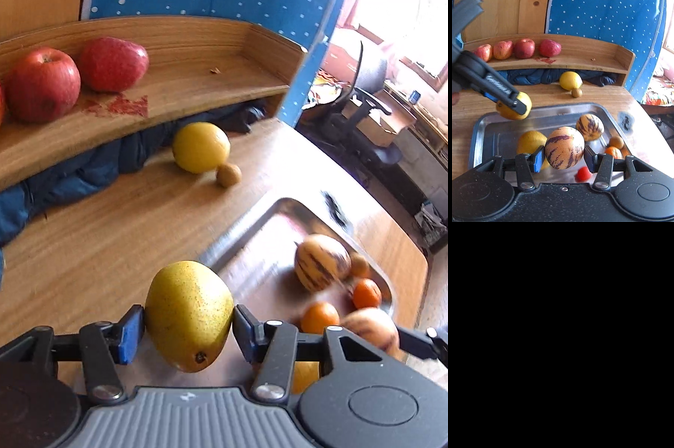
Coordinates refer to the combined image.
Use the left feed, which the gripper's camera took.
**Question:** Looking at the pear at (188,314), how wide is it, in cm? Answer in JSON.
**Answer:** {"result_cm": 4}

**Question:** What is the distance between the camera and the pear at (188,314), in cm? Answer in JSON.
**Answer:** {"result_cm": 12}

